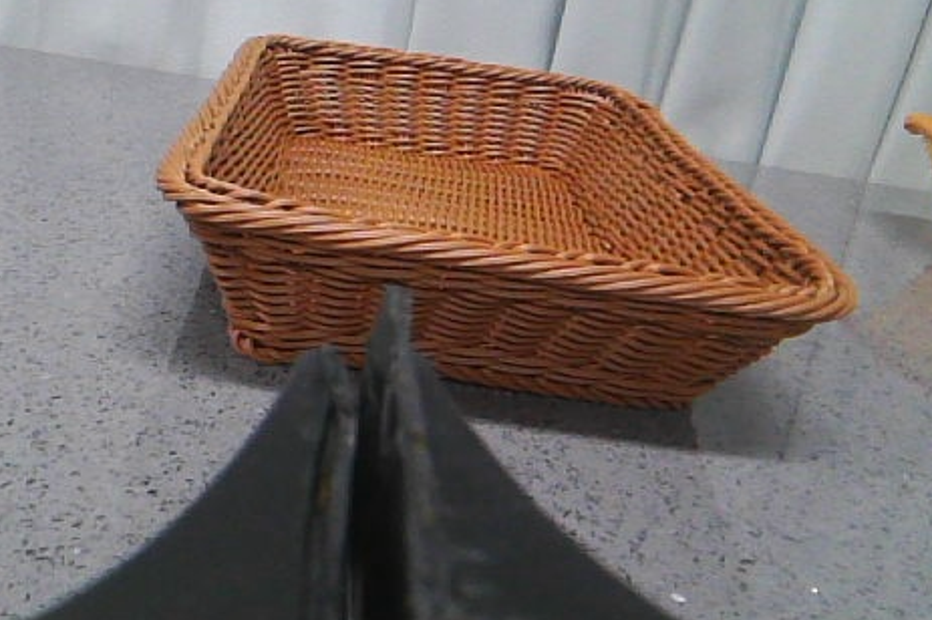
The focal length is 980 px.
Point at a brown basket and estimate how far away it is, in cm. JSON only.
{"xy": [582, 260], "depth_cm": 31.9}
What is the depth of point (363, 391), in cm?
11.5
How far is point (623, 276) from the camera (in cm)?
31.3
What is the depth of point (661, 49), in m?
0.789
